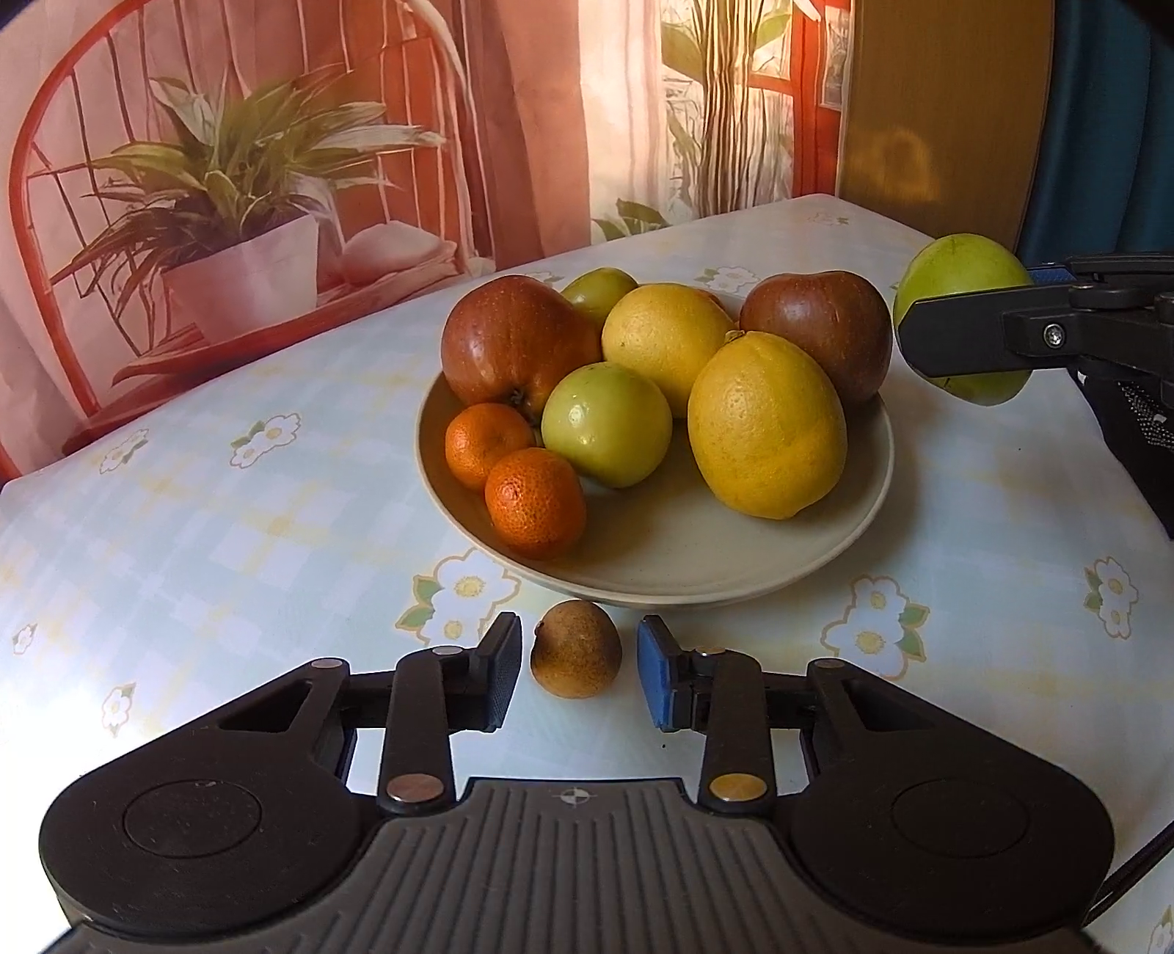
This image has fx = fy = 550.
### How is the lemon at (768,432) positioned relative to the camera? Give its x, y, z in meters, where the axes are x right, y down, z forward.
(0.059, -0.019, 0.159)

